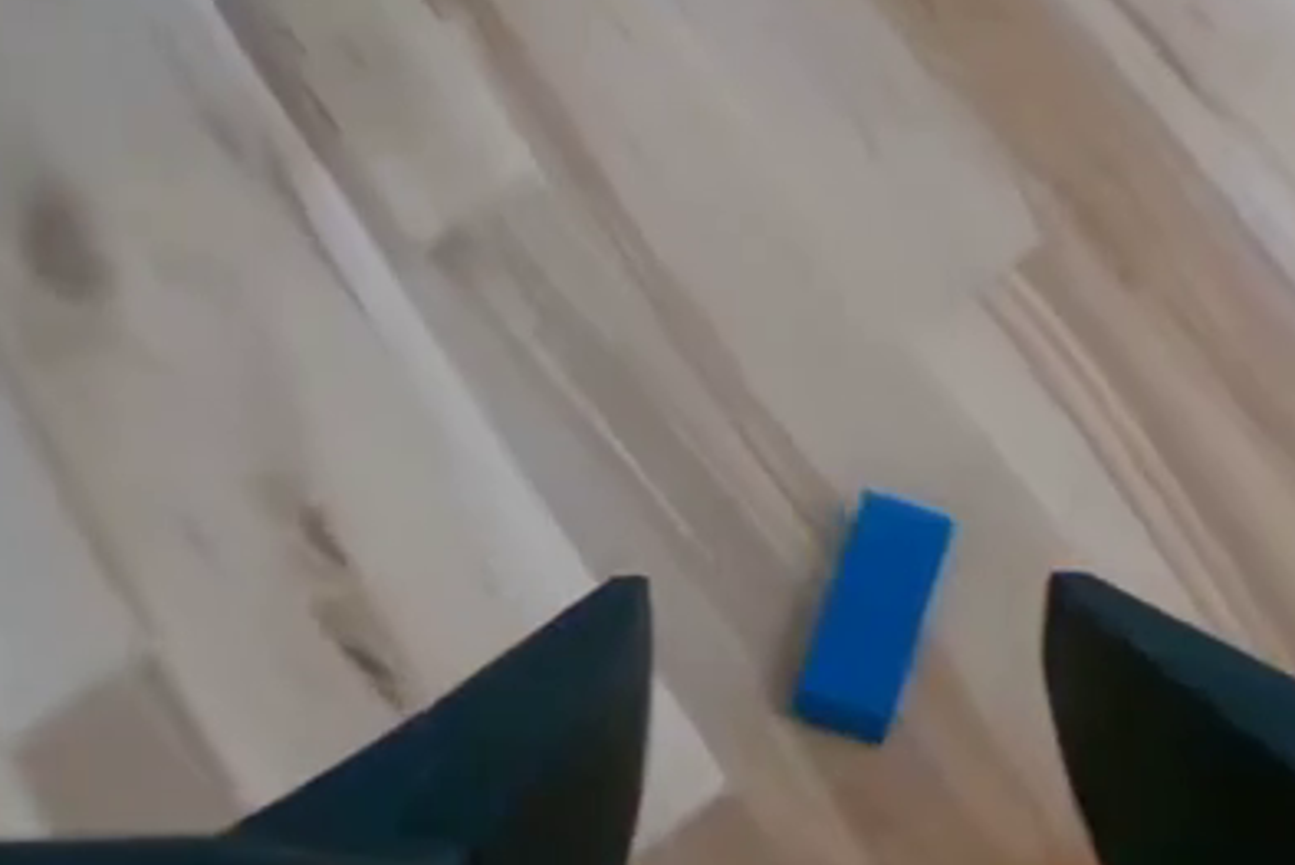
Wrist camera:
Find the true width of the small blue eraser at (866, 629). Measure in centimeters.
I'd say 2.1 cm.
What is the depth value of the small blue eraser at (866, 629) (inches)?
Depth: 8.7 in.
